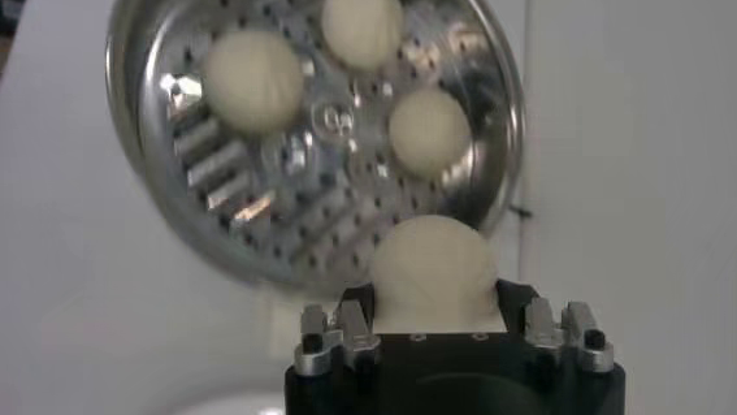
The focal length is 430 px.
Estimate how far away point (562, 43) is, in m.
0.608
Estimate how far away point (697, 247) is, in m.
0.394
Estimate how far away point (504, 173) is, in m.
0.346
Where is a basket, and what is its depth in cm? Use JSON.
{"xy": [312, 229], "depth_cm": 34.8}
